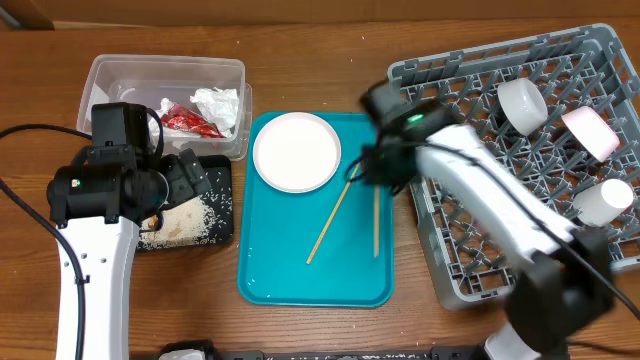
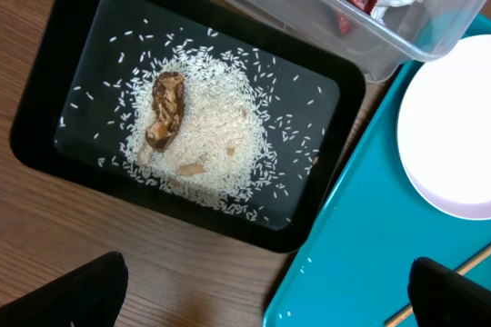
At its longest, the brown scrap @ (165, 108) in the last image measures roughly 7 centimeters.
